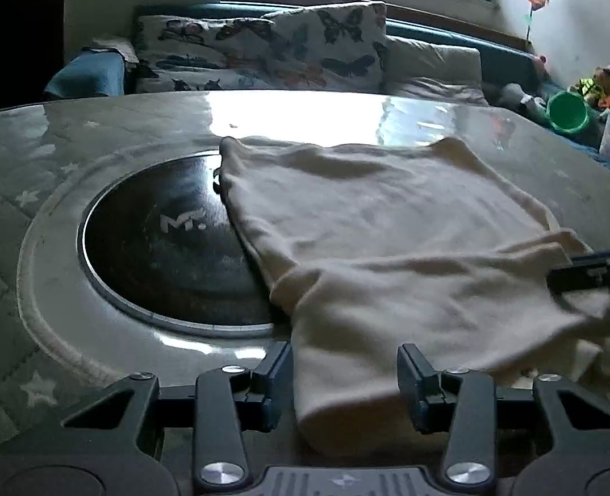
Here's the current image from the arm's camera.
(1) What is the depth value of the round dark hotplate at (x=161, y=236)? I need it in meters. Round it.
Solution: 0.28
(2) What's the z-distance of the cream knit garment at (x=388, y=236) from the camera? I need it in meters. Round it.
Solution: 0.31
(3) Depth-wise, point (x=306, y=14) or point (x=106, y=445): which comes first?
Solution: point (x=106, y=445)
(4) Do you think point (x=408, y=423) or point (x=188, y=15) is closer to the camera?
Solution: point (x=408, y=423)
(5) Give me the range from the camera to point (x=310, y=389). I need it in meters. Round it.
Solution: 0.17
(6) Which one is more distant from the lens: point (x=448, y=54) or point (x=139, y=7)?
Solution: point (x=448, y=54)
